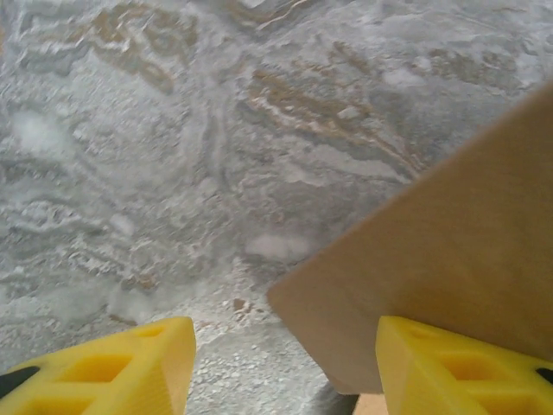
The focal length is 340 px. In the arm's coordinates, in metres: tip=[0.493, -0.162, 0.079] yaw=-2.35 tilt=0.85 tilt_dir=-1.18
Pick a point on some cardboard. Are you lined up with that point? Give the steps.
Cardboard: pixel (454, 257)
Spot straight below the gripper: (229, 329)
Offset right in the picture: about 0.022 m
Offset up in the picture: about 0.018 m
Picture right, in the arm's axes = (cos(yaw), sin(yaw)) = (cos(-2.35), sin(-2.35)) = (-0.703, -0.711)
Picture up, in the arm's axes = (-sin(yaw), cos(yaw)) = (0.711, -0.703)
Move = offset right * picture right + offset up * picture up = 0.022 * (-0.703, -0.711) + 0.018 * (0.711, -0.703) = (-0.003, -0.028) m
Goal = tip + move = (0.493, -0.162) + (-0.003, -0.028) = (0.490, -0.190) m
Distance to move = sqrt((-0.003)^2 + (-0.028)^2) = 0.028 m
Lined up (within 0.02 m)? 0.028 >= 0.02, so no
